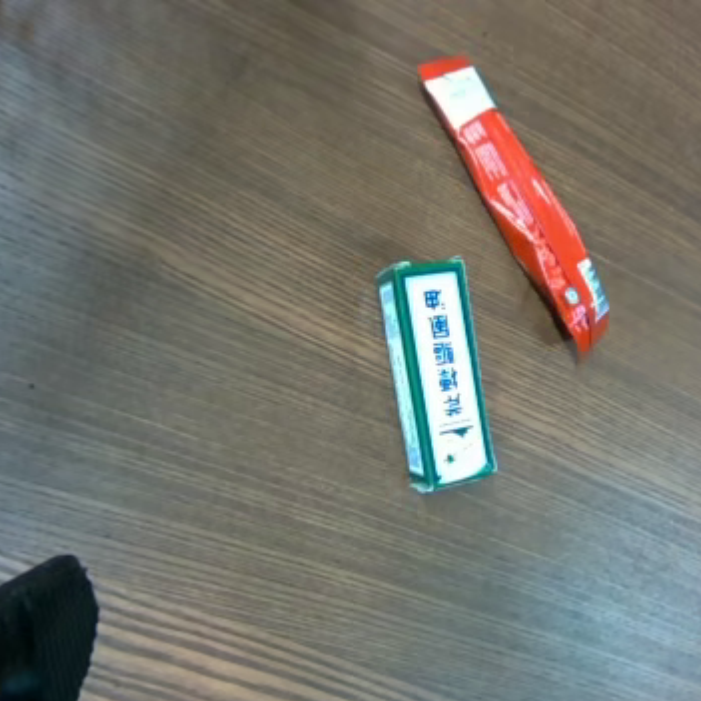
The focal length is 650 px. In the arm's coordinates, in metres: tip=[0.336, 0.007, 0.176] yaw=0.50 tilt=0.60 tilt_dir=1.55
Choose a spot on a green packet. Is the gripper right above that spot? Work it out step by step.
Green packet: at (424, 296)
Spot straight below the gripper: (270, 463)
Offset right in the image ~ 0.057 m
Offset up in the image ~ 0.071 m
Image right, in the arm's axes = (cos(yaw), sin(yaw)) = (cos(0.50), sin(0.50)) = (0.878, 0.479)
Image up, in the arm's axes = (-sin(yaw), cos(yaw)) = (-0.479, 0.878)
Move = offset right * image right + offset up * image up = 0.057 * (0.878, 0.479) + 0.071 * (-0.479, 0.878) = (0.016, 0.090) m
New position = tip + move = (0.336, 0.007) + (0.016, 0.090) = (0.352, 0.097) m
Length of the move = sqrt(0.016**2 + 0.090**2) = 0.091 m
Lined up (within 0.02 m)? 0.091 >= 0.02, so no
